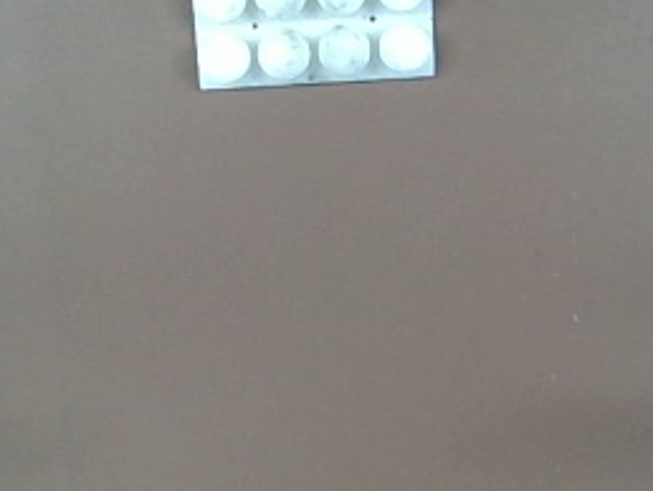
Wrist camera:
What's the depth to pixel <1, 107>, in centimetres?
55.5 cm
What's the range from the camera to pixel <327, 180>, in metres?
0.556 m
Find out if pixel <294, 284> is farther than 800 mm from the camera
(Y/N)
N
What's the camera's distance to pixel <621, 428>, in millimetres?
575 mm
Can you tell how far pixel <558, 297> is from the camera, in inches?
22.1 in
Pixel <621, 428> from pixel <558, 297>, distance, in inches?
3.6 in
